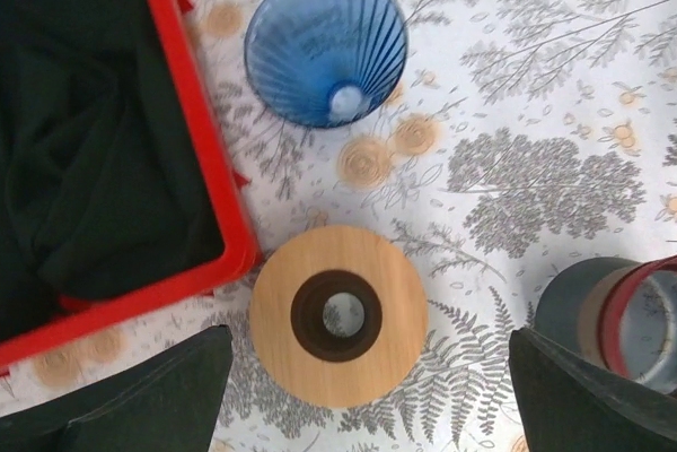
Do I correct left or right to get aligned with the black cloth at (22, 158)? left
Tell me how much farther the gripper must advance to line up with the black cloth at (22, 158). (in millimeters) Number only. 160
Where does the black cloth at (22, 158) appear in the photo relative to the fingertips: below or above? above
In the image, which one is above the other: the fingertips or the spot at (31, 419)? the fingertips
